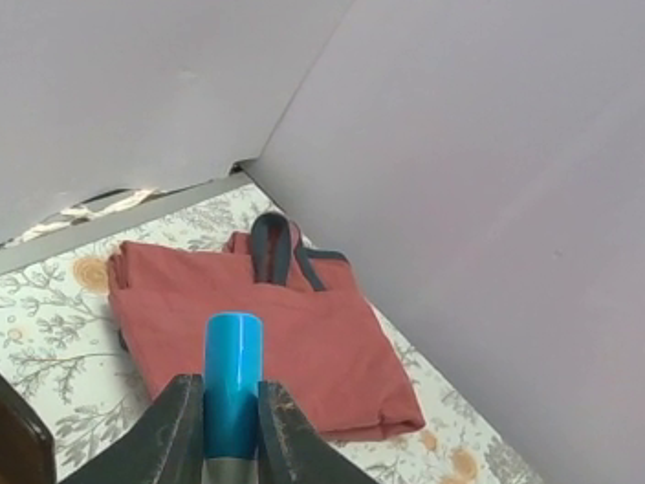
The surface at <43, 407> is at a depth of 45.2cm.
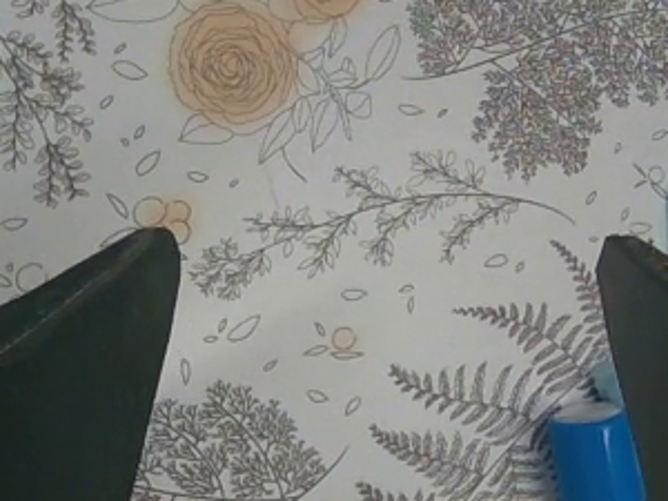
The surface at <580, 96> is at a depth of 30.3cm.
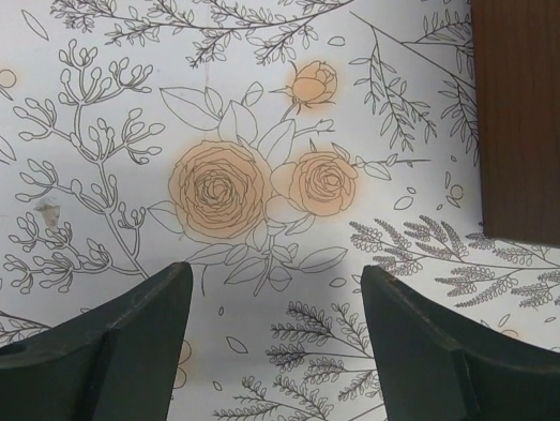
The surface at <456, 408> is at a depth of 7.1cm.
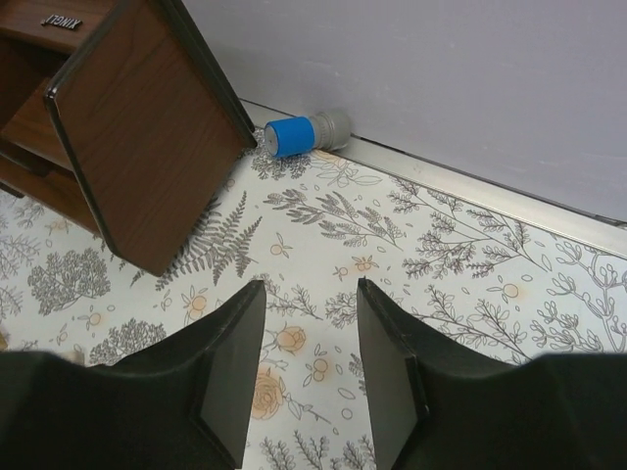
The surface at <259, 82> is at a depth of 33.8cm.
